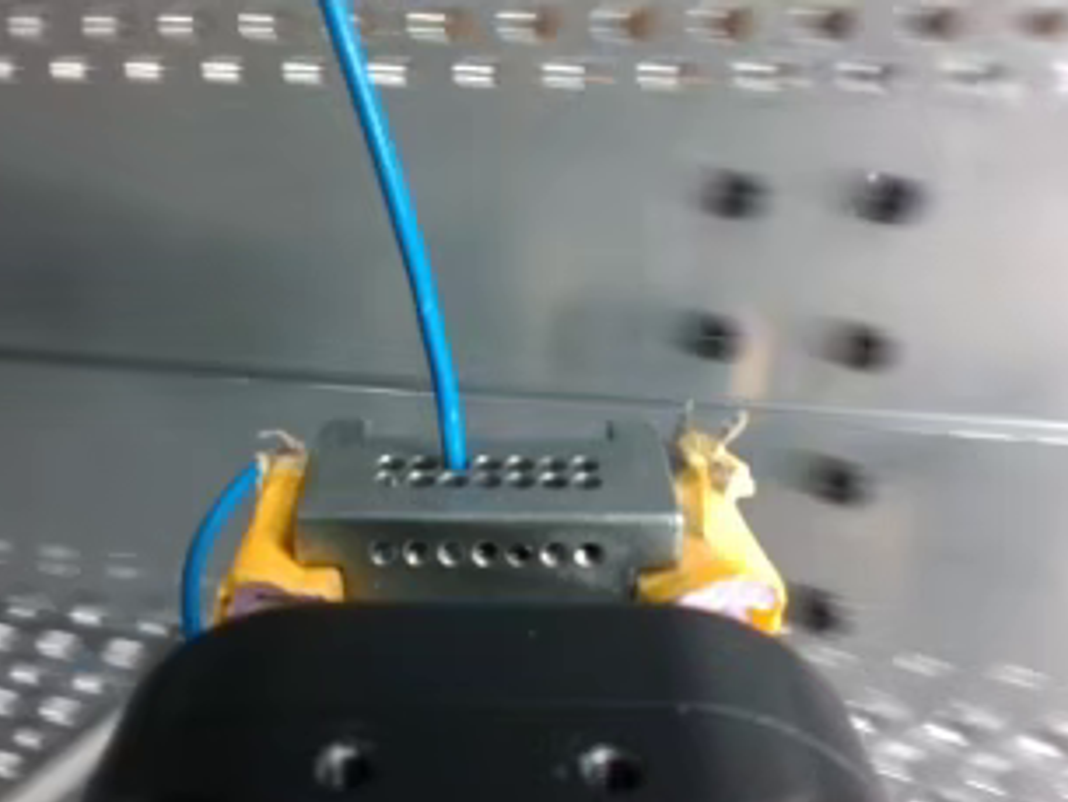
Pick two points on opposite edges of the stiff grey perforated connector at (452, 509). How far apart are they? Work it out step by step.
Physical span ~ 4.3 cm
Endpoints: (299, 509), (677, 509)
Span in the image = 677 - 299 = 378 px
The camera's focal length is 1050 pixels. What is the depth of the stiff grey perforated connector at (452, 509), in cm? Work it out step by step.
Distance from the camera = focal length * physical span / span in the image = 1050 * 4.3 / 378 = 11.9 cm
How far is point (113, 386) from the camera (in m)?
0.287
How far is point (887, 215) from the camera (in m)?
0.232
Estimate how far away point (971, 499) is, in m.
0.241
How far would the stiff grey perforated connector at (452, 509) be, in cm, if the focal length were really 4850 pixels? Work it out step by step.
Distance from the camera = focal length * physical span / span in the image = 4850 * 4.3 / 378 = 55.2 cm
